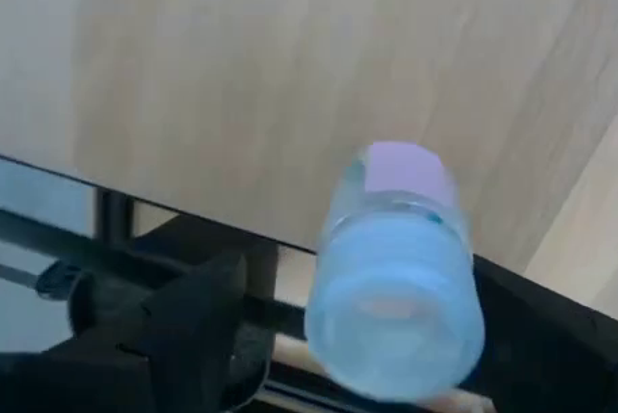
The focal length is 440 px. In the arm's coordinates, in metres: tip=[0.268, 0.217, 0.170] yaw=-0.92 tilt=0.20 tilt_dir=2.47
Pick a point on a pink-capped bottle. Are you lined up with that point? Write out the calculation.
Pink-capped bottle: at (396, 275)
Where the gripper would land: (352, 274)
Offset right in the picture ≈ 0.010 m
Offset up in the picture ≈ 0.024 m
Picture right, in the arm's axes = (cos(yaw), sin(yaw)) = (cos(-0.92), sin(-0.92)) = (0.606, -0.796)
Picture up, in the arm's axes = (-sin(yaw), cos(yaw)) = (0.796, 0.606)
Move = offset right · picture right + offset up · picture up = 0.010 · (0.606, -0.796) + 0.024 · (0.796, 0.606) = (0.025, 0.007) m
New position = tip + move = (0.268, 0.217) + (0.025, 0.007) = (0.293, 0.224) m
Length of the move = √(0.025² + 0.007²) = 0.026 m
Lined up (within 0.02 m)? 0.026 ≥ 0.02, so no
